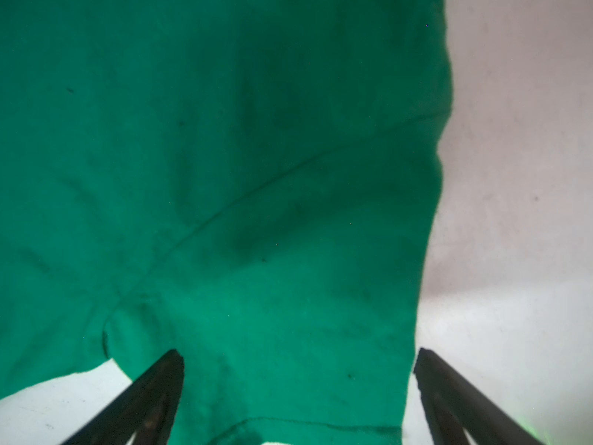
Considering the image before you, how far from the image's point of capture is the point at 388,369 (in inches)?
5.11

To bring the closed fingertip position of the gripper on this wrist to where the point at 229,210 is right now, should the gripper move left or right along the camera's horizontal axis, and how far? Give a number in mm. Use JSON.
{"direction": "left", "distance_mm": 29}

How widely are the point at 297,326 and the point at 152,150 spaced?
102mm

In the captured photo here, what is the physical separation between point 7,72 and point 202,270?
10.9 cm

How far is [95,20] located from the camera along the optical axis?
0.300 ft

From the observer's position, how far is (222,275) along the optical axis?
12.3 centimetres

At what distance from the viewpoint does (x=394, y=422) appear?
142 millimetres

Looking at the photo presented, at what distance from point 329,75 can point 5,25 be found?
0.126 metres

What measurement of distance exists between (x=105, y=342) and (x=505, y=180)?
0.710 feet

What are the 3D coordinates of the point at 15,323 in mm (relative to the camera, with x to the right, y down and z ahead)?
(-169, 57, 149)

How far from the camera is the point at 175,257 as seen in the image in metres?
0.122

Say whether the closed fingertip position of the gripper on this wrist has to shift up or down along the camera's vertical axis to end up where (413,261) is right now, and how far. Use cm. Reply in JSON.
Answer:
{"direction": "up", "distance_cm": 3.4}

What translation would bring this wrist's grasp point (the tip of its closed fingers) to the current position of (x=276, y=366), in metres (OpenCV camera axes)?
(-0.010, 0.025, 0.045)

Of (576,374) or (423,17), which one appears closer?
(423,17)

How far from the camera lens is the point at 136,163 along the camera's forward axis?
4.25 inches

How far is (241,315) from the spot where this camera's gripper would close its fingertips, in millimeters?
45

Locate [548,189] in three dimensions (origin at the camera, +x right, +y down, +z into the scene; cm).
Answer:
(9.3, -1.1, 9.2)

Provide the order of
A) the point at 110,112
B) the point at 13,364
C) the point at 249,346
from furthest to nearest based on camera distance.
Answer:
the point at 13,364 > the point at 249,346 > the point at 110,112

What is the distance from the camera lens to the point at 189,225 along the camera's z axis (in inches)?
4.55

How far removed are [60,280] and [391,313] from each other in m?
0.174

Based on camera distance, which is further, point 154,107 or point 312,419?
point 312,419

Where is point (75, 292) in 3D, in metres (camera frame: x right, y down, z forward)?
(-0.121, 0.036, 0.137)

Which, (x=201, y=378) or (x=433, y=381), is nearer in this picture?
(x=433, y=381)

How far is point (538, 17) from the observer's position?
3.02 inches

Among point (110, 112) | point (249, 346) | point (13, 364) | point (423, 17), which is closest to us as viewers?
point (423, 17)

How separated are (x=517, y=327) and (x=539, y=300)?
0.015 metres

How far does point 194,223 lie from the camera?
0.377 feet
